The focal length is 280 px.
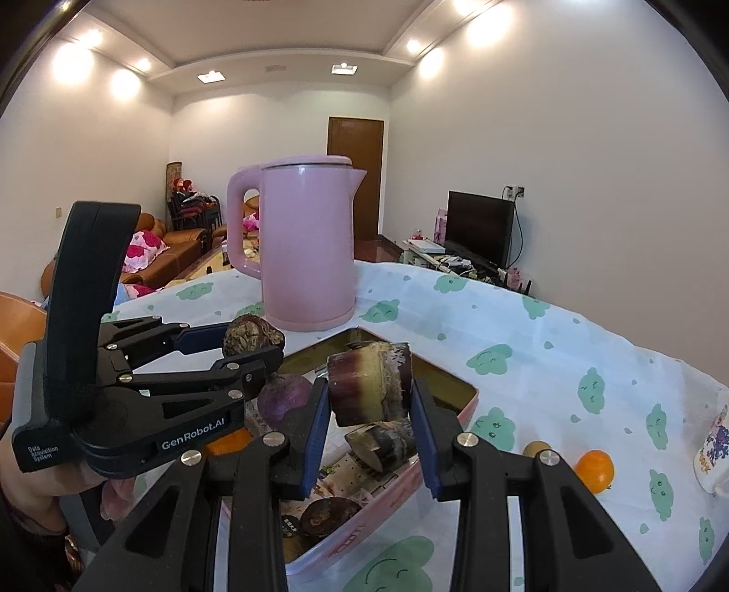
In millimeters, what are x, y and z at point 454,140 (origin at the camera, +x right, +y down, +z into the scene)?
(792, -1588, 2119)

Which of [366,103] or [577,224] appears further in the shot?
[366,103]

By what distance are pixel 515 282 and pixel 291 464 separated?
167.4 cm

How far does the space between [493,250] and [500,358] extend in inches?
61.88

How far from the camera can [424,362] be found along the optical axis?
24.5cm

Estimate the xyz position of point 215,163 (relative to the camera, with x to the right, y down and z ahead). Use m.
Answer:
(-2.343, -2.300, 3.363)

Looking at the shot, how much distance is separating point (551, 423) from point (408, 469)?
186 mm

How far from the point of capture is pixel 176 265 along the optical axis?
2.170m

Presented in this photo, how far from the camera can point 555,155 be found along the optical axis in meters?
1.139

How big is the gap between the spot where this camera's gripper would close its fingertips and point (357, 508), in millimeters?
78

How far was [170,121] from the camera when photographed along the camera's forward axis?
279.3 centimetres

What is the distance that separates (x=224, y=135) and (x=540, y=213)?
4274 mm

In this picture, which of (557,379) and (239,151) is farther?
(239,151)

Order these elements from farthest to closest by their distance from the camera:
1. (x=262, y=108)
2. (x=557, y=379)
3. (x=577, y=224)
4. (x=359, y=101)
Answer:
(x=359, y=101) > (x=262, y=108) > (x=577, y=224) > (x=557, y=379)

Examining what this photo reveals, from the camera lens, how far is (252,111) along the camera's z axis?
10.392ft

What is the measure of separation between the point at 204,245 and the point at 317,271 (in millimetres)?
3256

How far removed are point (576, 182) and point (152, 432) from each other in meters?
1.703

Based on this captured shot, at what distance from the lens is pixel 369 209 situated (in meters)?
4.267

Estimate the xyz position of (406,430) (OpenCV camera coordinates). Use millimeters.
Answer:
(26, 82, 184)

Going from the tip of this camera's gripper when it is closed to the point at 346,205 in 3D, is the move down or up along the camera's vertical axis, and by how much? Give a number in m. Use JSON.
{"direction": "up", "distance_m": 0.176}

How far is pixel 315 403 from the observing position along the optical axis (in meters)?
0.100

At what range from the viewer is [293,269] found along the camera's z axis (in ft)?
1.127

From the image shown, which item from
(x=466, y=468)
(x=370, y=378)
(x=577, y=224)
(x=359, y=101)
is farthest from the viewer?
(x=359, y=101)

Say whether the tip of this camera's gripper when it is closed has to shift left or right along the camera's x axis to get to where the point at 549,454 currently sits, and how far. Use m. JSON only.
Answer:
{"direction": "right", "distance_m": 0.053}

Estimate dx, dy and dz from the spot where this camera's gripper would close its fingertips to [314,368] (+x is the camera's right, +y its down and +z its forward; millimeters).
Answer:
(-56, 19, 147)

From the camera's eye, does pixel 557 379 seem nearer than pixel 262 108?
Yes

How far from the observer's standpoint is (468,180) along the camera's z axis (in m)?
2.039
